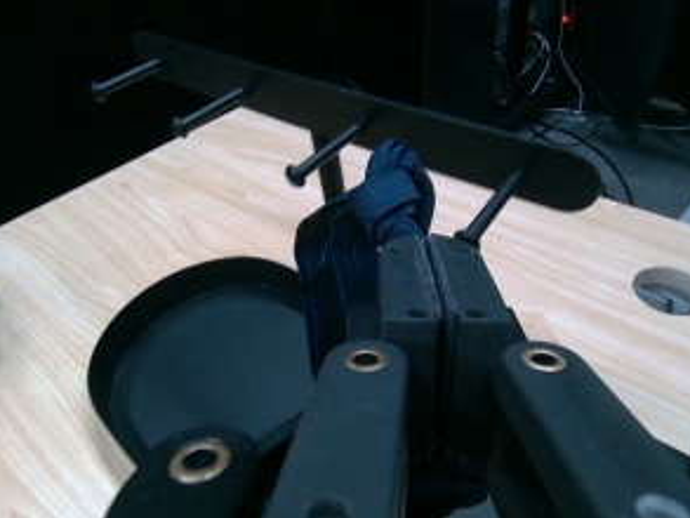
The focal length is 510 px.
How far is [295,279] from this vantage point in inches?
14.87

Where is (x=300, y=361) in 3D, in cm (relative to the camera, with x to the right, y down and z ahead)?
(-2.9, 6.8, 34.4)

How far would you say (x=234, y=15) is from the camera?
1.427m

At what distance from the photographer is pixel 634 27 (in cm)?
135.7

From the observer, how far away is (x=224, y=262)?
39.6 centimetres

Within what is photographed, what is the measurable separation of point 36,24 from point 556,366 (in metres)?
1.206

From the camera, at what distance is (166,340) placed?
37.8 cm

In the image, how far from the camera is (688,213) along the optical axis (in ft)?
4.267

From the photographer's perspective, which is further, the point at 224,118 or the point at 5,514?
the point at 224,118

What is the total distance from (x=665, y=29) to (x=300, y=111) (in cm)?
143.7

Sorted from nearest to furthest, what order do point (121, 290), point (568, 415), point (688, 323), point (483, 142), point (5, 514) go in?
point (568, 415) < point (483, 142) < point (5, 514) < point (688, 323) < point (121, 290)

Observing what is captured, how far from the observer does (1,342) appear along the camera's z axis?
0.405 m

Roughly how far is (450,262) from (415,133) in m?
0.103

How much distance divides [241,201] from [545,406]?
473mm

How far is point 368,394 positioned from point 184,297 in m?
0.360

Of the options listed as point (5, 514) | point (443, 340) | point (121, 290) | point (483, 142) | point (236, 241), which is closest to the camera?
point (443, 340)

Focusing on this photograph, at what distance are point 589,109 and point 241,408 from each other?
180.2cm

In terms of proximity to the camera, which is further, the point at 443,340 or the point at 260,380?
the point at 260,380

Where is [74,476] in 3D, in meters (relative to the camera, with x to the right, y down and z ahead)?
(-0.157, 0.127, 0.309)

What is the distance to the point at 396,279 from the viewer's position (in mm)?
89

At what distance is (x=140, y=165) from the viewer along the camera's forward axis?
595 mm

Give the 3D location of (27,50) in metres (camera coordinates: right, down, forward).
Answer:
(-0.594, -0.391, 1.002)

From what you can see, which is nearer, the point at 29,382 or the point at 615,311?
the point at 615,311
